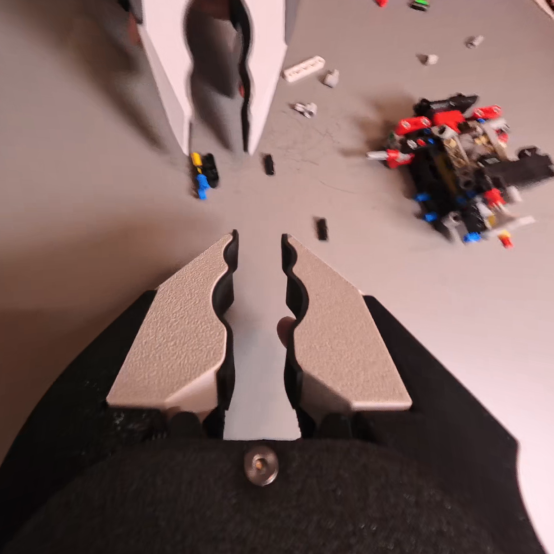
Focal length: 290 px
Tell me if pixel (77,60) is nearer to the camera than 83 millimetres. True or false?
False.
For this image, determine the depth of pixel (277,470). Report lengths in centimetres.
About 5.2 centimetres.
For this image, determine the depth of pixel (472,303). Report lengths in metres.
Roughly 0.206 metres from the viewpoint.
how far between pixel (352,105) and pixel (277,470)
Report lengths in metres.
0.258 metres or so.
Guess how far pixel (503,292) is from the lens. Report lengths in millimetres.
212 millimetres, roughly.
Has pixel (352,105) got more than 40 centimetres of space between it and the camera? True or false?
False.
